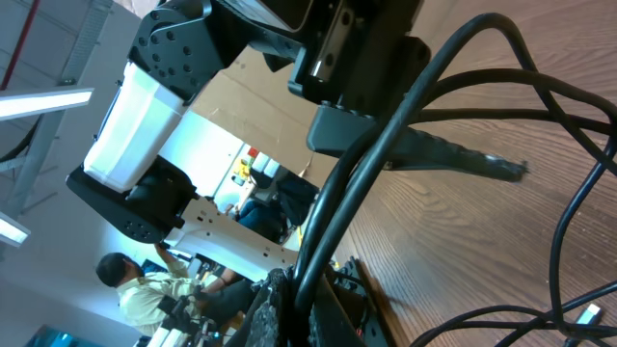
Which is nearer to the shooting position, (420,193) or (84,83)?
(420,193)

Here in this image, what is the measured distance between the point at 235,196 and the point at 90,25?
237.1cm

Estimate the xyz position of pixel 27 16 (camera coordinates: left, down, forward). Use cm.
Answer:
(246.0, -137.2, 275.0)

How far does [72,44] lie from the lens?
314.7cm

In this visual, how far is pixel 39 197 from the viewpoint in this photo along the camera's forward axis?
3.899 m

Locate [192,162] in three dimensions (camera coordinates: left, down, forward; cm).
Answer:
(142.6, -12.1, 392.6)

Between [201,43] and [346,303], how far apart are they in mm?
444

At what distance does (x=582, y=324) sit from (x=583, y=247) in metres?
0.075

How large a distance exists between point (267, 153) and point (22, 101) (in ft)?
10.176

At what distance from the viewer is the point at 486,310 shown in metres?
0.362

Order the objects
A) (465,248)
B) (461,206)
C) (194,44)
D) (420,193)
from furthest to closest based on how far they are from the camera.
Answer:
1. (420,193)
2. (461,206)
3. (465,248)
4. (194,44)

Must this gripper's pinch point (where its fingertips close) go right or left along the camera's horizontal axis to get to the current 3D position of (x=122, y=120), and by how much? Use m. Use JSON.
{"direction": "left", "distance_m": 0.176}

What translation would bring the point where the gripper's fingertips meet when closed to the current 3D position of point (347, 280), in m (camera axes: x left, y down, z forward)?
(-0.079, 0.170, 0.497)

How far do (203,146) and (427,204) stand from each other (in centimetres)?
368.3

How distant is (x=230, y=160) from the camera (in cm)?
397.1

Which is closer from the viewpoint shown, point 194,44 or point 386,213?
point 194,44

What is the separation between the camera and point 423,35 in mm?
962

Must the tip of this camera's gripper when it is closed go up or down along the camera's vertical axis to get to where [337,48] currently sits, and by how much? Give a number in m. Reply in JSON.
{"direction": "up", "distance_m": 0.094}

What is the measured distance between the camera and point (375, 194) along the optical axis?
753 millimetres

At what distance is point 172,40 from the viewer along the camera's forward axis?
21.8 cm

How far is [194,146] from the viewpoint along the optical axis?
12.770 feet

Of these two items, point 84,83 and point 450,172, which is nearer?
point 450,172

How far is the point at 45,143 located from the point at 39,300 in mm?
2063

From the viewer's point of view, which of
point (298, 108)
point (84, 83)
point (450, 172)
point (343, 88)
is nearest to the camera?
point (343, 88)

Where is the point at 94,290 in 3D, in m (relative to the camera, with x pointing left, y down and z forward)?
(2.874, 1.616, 4.224)

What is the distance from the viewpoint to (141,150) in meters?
0.323

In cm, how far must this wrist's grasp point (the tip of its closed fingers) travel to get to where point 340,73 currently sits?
10.3
